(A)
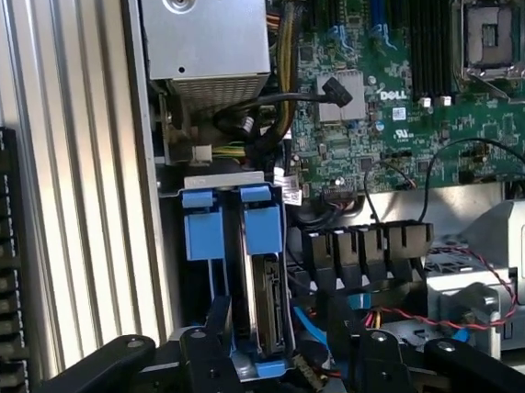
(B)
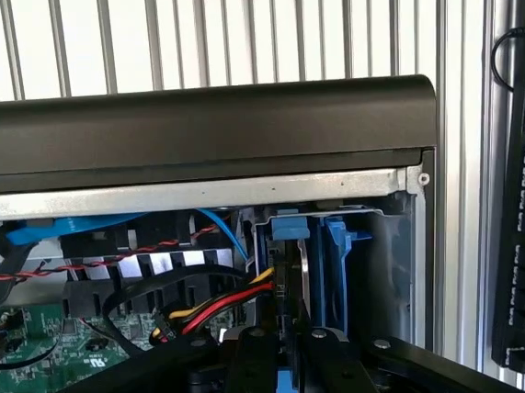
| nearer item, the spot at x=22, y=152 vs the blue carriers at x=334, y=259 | the spot at x=22, y=152 |
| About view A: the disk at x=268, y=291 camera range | 21.6 centimeters |
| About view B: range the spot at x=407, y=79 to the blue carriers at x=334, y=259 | 9.6 centimeters |
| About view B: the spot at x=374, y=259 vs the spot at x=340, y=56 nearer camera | the spot at x=374, y=259 |
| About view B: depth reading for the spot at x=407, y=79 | 14.8 centimeters |
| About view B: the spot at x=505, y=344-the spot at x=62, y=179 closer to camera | the spot at x=62, y=179 |
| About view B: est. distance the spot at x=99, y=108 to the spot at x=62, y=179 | 3.3 centimeters |
